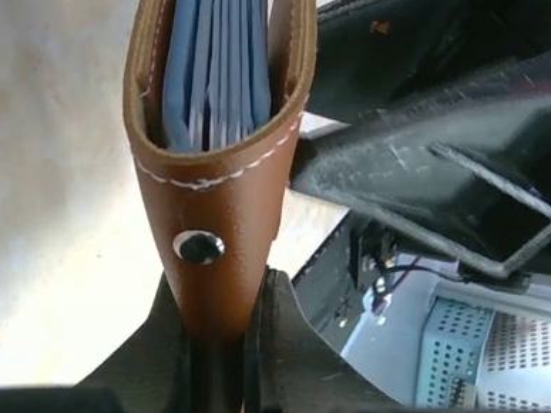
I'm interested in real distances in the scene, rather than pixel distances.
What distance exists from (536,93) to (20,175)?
0.138 metres

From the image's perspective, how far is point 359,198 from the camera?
0.157 metres

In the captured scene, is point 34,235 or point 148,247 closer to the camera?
point 34,235

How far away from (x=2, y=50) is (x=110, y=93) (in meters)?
0.047

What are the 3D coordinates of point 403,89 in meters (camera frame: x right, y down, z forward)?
(0.040, -0.037, 0.198)

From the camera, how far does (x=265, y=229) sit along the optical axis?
3.49 inches

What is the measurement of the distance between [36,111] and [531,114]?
0.135 meters

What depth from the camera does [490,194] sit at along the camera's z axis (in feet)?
0.594

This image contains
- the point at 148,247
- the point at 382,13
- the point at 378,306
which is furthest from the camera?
the point at 378,306

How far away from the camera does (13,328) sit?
0.600 feet

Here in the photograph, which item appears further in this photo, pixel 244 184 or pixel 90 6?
pixel 90 6

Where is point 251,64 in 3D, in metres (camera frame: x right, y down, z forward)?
(-0.004, -0.021, 0.091)

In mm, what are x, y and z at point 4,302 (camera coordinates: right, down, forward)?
(-81, 29, 178)

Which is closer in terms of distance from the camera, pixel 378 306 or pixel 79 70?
pixel 79 70

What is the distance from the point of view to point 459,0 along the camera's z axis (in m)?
0.181

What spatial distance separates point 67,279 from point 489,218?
0.441ft

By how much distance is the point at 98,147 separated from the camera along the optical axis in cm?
20.3

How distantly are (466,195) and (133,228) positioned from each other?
4.75 inches

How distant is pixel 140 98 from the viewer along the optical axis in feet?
0.277

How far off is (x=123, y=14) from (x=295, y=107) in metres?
0.141

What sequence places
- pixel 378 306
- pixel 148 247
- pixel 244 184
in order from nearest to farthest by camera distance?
pixel 244 184, pixel 148 247, pixel 378 306

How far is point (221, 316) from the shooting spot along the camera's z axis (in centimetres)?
9.6

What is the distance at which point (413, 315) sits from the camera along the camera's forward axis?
807mm
